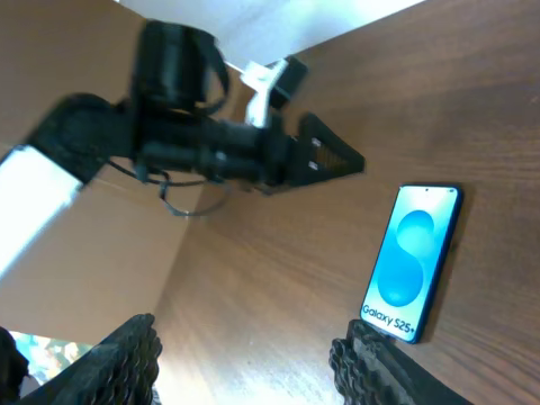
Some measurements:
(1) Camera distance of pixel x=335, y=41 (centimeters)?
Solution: Roughly 67.3 cm
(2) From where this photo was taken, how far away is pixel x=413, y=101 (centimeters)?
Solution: Roughly 46.5 cm
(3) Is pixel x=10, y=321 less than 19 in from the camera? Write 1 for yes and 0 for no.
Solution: 0
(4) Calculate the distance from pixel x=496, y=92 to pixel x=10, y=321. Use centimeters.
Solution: Roughly 101.1 cm
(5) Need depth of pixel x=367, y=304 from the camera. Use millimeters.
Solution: Roughly 403 mm
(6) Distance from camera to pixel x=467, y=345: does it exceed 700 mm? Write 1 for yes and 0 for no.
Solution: 0
